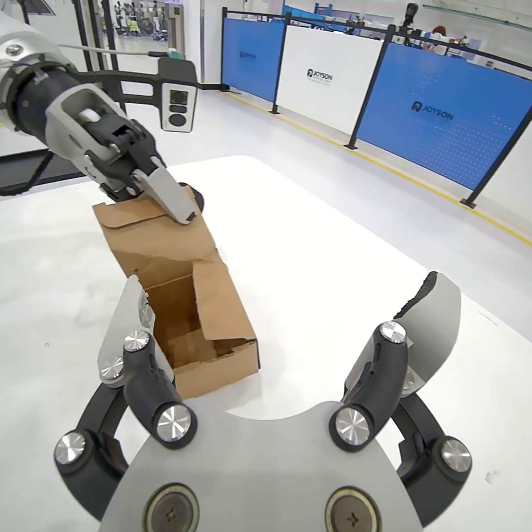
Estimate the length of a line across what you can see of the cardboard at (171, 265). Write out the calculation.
Actual span ≈ 17.9 cm
Endpoints: (139, 197), (228, 383)
Span in the image = √((228 - 139)² + (383 - 197)²) = 206 px
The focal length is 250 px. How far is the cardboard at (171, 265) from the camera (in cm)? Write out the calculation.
Distance from the camera = focal length · actual span / span in the image = 250 · 17.9 / 206 = 21.7 cm
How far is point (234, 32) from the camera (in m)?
3.479
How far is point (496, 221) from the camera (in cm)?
196.9
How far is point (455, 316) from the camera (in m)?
0.074
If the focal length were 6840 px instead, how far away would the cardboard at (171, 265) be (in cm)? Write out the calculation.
Distance from the camera = focal length · actual span / span in the image = 6840 · 17.9 / 206 = 594.3 cm
